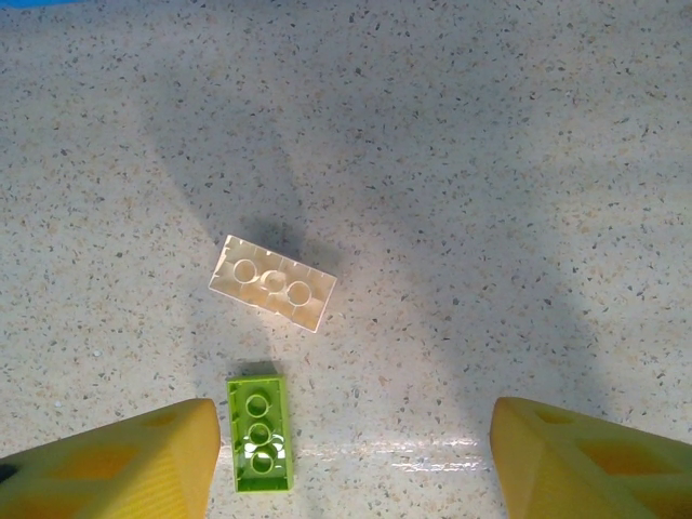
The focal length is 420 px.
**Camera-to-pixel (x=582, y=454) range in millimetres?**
~66 mm

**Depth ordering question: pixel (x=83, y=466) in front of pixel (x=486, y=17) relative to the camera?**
yes

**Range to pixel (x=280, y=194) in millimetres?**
~249 mm

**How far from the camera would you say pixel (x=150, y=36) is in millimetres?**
~257 mm

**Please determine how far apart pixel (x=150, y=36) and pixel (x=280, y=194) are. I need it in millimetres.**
~128 mm

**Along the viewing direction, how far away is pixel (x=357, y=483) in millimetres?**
~243 mm

